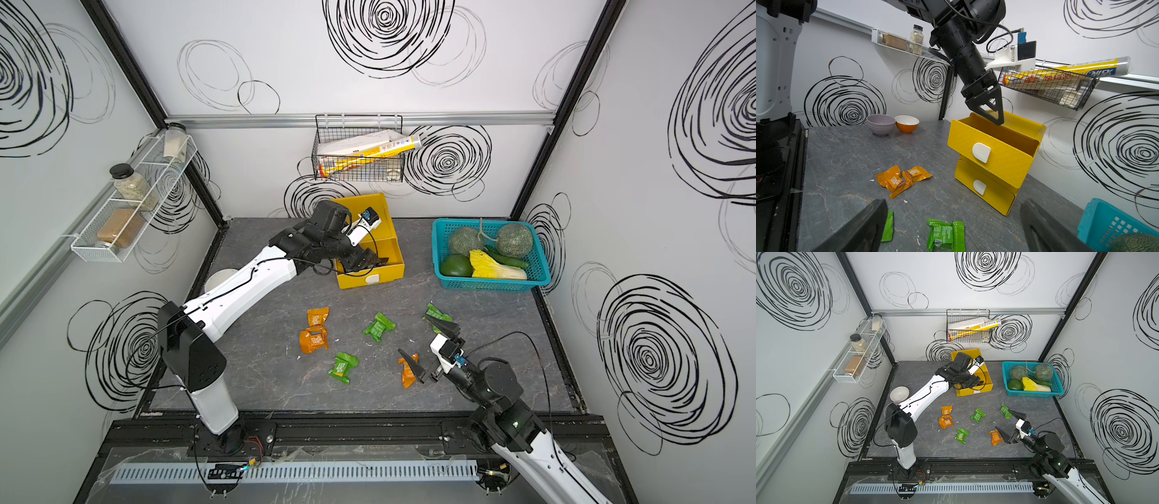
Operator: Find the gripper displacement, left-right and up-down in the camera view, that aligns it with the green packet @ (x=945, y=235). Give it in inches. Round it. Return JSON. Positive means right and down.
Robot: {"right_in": -1, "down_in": 9}
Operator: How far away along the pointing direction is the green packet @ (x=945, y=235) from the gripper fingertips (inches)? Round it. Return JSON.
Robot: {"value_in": 4}
